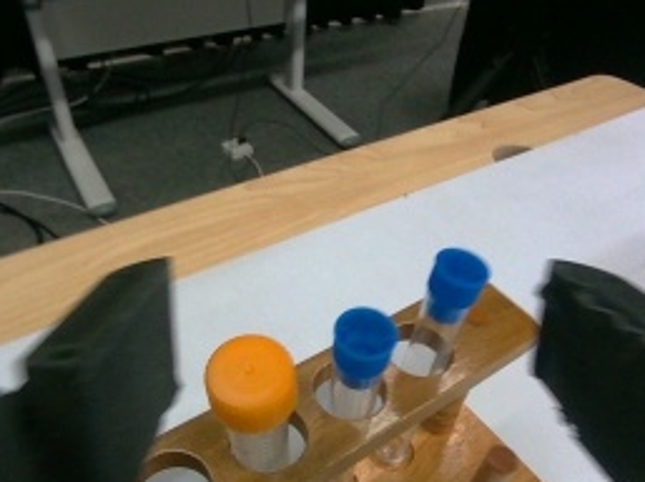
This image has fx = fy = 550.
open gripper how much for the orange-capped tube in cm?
roughly 1.9 centimeters
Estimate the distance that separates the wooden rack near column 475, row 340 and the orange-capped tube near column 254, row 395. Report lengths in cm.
roughly 9.8 centimeters
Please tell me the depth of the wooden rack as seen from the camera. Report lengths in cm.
roughly 18.9 centimeters
